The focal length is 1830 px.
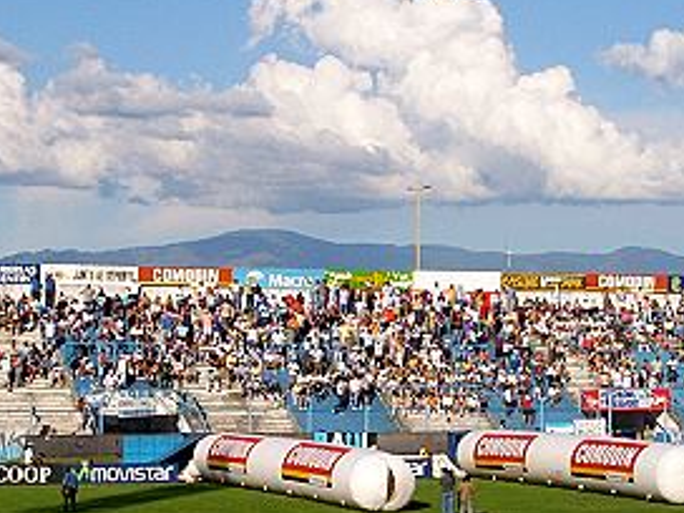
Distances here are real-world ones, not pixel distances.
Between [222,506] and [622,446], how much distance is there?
14.2 m

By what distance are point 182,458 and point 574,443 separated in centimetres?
1578

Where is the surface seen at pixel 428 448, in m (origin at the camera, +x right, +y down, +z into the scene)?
(3.69, 8.18, 77.51)

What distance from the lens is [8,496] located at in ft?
211

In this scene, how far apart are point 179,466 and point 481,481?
1175 centimetres

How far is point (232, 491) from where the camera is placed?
218 ft

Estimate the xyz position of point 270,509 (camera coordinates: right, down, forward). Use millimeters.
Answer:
(-2349, 8288, 59702)

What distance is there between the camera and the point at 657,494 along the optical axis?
203ft

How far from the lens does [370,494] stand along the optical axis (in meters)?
58.2

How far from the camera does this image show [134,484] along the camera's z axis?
2750 inches

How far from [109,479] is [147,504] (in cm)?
949

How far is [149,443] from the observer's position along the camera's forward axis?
7489 centimetres

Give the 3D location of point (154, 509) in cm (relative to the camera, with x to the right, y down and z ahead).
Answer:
(-615, 830, 5977)

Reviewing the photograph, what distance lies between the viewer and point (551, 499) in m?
63.8

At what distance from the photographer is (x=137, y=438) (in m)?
74.9

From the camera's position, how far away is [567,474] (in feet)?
217
